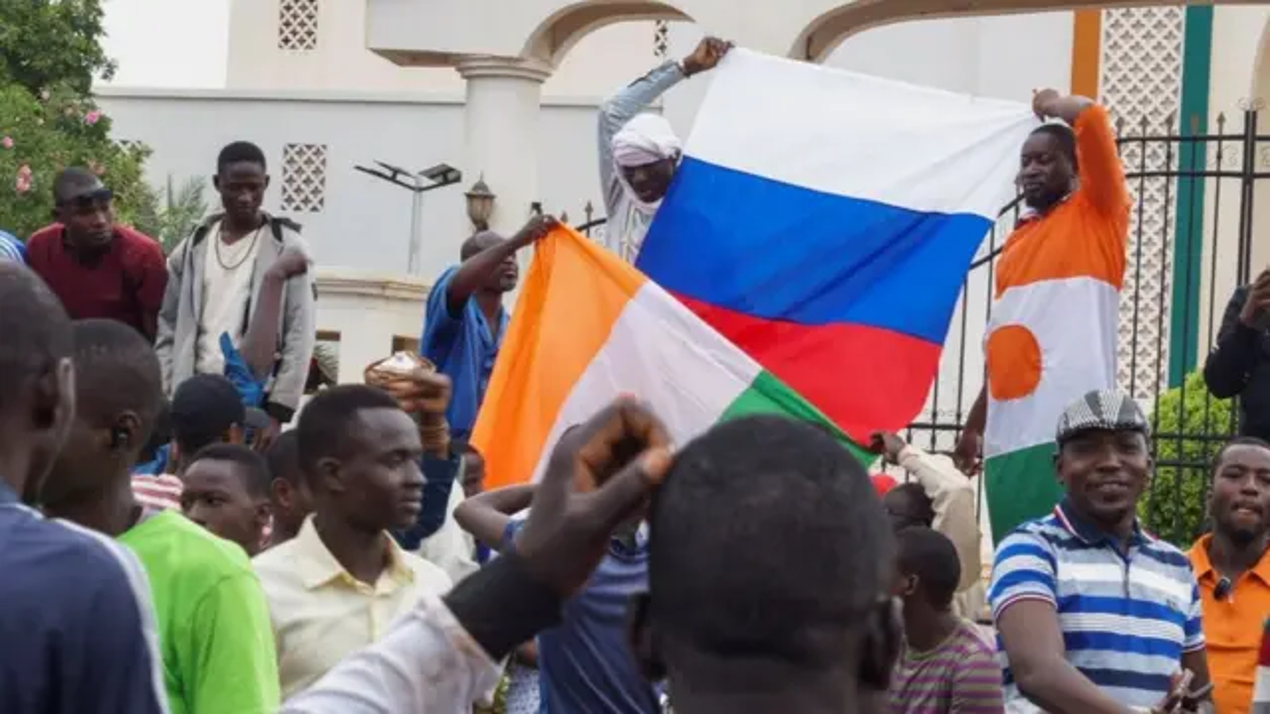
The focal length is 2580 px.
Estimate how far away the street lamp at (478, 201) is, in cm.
1244.5
